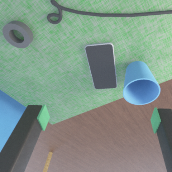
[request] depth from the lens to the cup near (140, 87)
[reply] About 38.3 centimeters.
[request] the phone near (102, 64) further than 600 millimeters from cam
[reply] No.
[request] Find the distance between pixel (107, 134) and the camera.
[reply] About 200.4 centimeters.
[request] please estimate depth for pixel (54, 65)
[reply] About 42.5 centimeters.
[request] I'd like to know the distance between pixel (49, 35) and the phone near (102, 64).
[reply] About 14.6 centimeters.
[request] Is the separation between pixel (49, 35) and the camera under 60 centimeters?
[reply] Yes.
